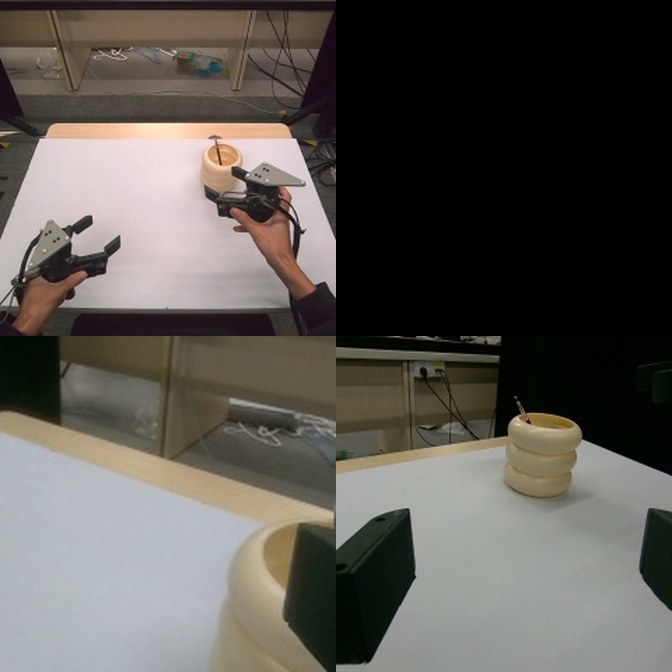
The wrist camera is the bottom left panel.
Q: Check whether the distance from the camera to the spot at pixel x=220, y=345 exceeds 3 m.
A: no
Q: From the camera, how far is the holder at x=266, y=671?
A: about 0.23 m
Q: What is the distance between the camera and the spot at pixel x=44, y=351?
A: about 1.31 m
